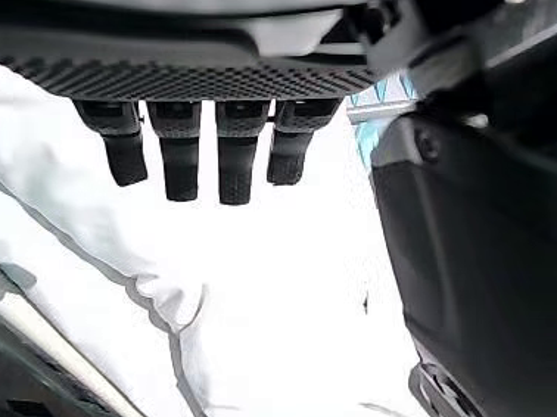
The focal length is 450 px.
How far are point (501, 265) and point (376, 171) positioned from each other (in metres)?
0.026

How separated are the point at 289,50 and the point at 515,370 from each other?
0.188ft

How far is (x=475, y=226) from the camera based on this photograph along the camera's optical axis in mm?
65

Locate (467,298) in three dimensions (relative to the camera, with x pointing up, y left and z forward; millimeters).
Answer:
(-14, -28, 71)

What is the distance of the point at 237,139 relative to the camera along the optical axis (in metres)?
0.151

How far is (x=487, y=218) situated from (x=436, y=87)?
0.019 meters

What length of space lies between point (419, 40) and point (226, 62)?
25mm

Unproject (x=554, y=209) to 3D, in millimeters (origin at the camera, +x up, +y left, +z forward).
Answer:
(0, -32, 56)

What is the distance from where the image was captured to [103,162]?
1.002ft

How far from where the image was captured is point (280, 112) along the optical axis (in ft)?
0.414

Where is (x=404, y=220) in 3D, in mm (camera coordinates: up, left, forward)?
(-2, -20, 77)

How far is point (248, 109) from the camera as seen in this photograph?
0.118 meters

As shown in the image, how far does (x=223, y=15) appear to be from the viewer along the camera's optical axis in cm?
5.5

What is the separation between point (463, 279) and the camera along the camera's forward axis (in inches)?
2.75

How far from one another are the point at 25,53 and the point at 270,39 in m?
0.032

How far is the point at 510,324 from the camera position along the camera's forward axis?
6.7 centimetres

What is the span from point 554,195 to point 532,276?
0.039 ft

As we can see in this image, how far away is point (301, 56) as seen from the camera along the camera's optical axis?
2.59 inches
